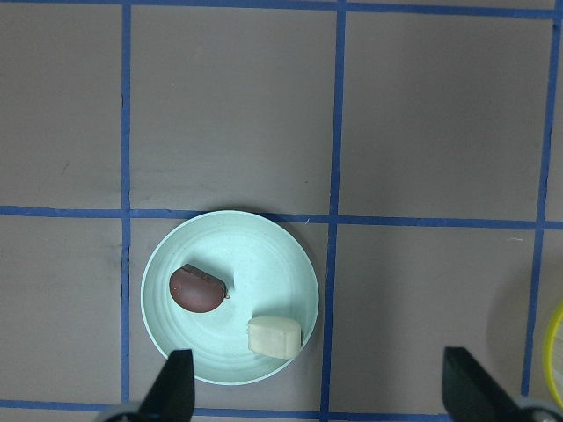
Given the gripper's current pointing direction, how far ahead of the fingertips is the plate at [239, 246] in cm? Tell me briefly. Approximately 31.6 cm.
Relative to where the hand is now, is the plate left or right? Tell me briefly. Left.
